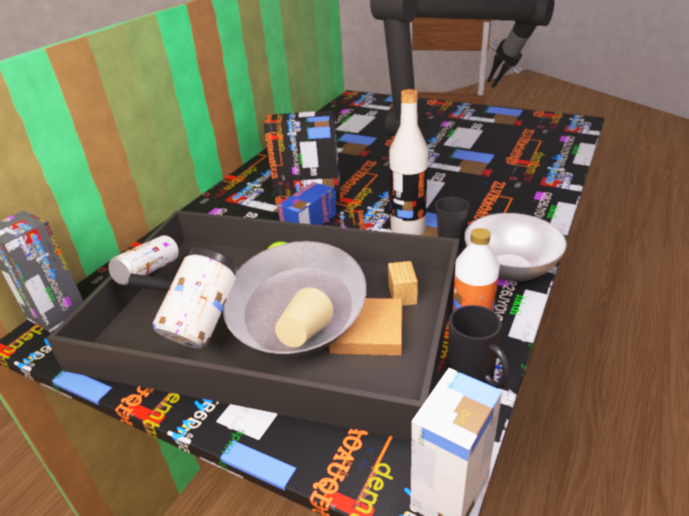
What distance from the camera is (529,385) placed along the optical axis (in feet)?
6.123

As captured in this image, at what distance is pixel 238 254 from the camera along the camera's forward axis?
114.9 centimetres

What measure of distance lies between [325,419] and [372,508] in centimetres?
14.5

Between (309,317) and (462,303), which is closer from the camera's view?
(309,317)

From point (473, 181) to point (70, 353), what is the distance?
959mm

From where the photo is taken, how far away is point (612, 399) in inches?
70.80

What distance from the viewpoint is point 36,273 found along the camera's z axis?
3.063 ft

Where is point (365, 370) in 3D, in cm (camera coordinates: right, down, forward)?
(3.3, 17.8, 86.3)

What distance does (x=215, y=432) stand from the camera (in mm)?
788

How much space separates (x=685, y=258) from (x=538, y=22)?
1.652 meters

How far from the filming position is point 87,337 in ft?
3.082

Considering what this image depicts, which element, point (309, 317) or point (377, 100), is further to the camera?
point (377, 100)

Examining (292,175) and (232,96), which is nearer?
(292,175)

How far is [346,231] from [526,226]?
36.0 centimetres

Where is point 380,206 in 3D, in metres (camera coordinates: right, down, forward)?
(0.084, -0.120, 1.278)

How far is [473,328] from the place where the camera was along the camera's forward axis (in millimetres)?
832

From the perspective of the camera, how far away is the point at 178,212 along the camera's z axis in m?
1.162
